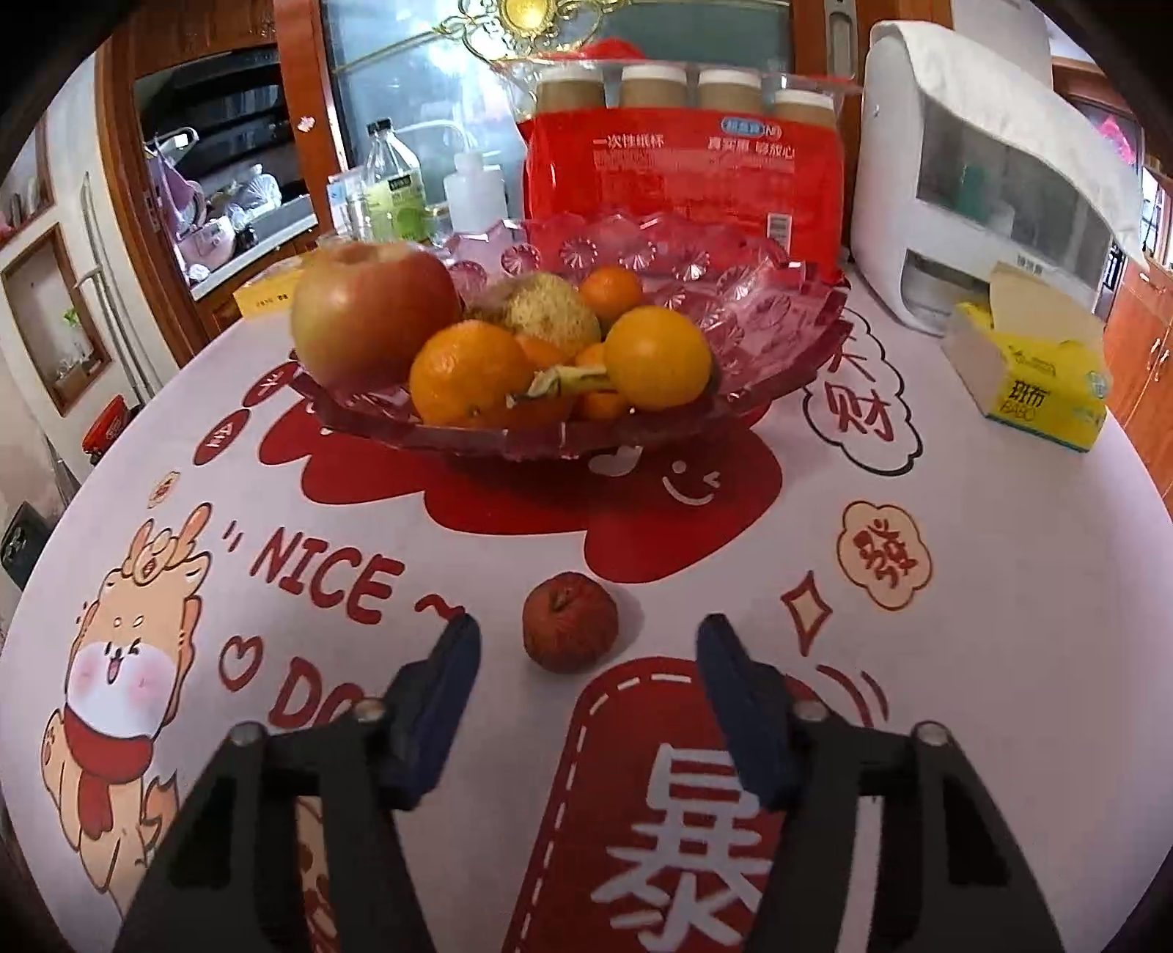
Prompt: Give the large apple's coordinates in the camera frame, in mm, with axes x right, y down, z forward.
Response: (-71, -63, 125)

